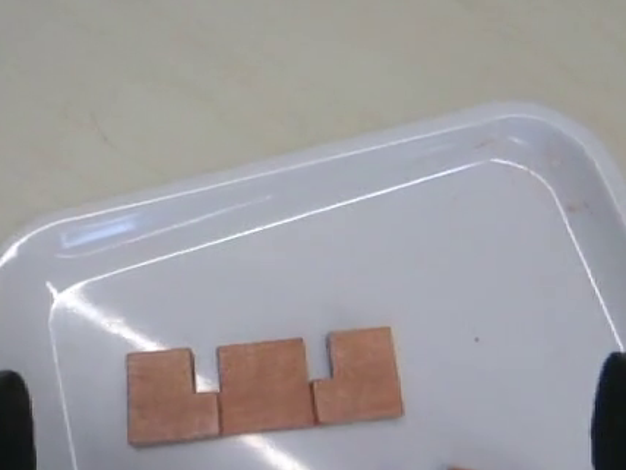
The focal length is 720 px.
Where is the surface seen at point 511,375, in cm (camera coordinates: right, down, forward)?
(5.8, 4.1, 21.3)

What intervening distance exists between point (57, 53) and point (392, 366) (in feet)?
0.49

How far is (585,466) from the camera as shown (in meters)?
0.10

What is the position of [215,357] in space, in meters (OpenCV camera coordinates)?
(-0.028, 0.036, 0.207)

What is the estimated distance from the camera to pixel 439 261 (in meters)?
0.22

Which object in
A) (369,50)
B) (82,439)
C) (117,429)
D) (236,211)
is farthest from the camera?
(369,50)

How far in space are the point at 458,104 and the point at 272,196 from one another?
0.07 meters

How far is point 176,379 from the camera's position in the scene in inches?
7.91

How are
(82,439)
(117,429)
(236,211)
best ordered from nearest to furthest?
(82,439) → (117,429) → (236,211)

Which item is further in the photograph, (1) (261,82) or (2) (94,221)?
(1) (261,82)

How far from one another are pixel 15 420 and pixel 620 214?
0.19 m

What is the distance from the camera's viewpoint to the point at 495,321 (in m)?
0.22

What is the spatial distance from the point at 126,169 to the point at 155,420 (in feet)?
0.26

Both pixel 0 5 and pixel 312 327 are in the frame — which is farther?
pixel 0 5

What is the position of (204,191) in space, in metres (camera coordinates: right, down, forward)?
(-0.033, -0.013, 0.219)

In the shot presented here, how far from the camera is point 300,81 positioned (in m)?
0.24

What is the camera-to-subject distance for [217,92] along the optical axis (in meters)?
0.24

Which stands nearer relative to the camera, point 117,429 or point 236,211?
point 117,429

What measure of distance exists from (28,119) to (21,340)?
0.241 ft

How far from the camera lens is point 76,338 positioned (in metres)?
0.20

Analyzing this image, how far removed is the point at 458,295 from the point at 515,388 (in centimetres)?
3.1

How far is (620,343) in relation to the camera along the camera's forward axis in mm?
218

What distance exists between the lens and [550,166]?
0.24 meters
